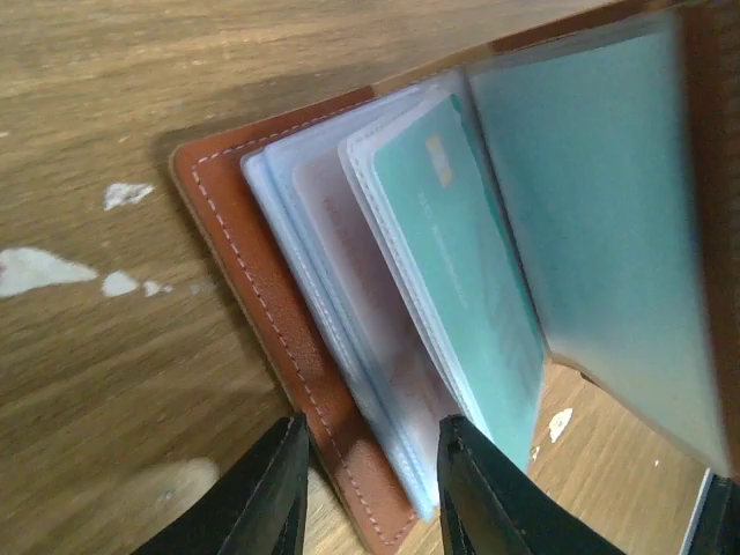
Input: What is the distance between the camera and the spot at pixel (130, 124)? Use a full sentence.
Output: Looking through the camera, the spot at pixel (130, 124) is about 8.1cm away.
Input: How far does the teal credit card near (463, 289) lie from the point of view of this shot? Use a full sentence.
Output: The teal credit card near (463, 289) is at a depth of 10.2cm.
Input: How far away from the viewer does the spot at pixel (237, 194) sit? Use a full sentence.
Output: The image puts the spot at pixel (237, 194) at a depth of 8.7cm.
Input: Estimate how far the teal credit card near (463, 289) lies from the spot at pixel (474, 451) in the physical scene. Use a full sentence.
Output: Taking depth into account, the spot at pixel (474, 451) and the teal credit card near (463, 289) are 3.8cm apart.
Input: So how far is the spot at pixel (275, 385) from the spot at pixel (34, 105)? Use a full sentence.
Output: The direct distance between the spot at pixel (275, 385) and the spot at pixel (34, 105) works out to 6.6cm.
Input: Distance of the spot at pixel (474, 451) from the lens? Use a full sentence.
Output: The spot at pixel (474, 451) sits 7.5cm from the camera.
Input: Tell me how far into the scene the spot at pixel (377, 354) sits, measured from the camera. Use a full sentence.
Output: Along the camera's viewing axis, the spot at pixel (377, 354) is 9.6cm out.
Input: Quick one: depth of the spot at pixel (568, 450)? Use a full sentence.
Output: Relative to the camera, the spot at pixel (568, 450) sits at a depth of 17.6cm.
